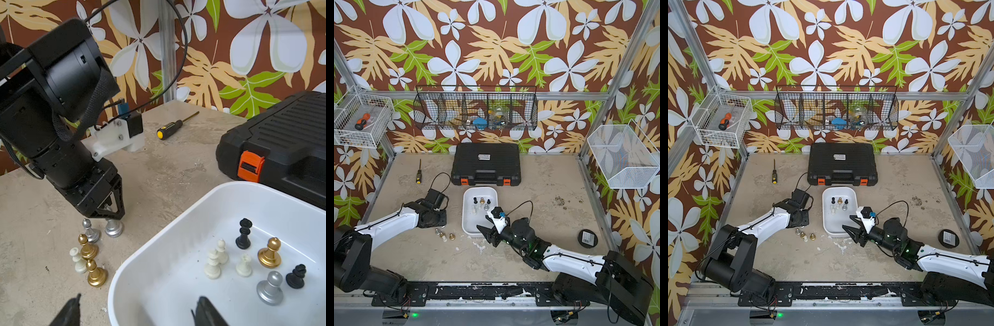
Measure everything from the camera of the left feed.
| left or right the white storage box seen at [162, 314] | right |
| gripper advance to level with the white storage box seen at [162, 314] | 97 mm |
